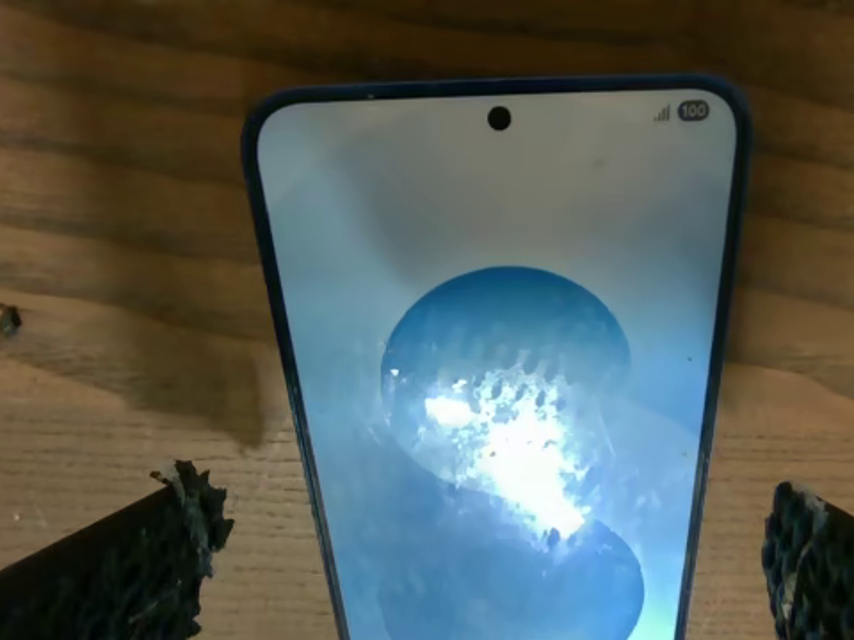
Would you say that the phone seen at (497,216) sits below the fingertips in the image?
no
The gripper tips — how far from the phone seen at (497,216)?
2.0in
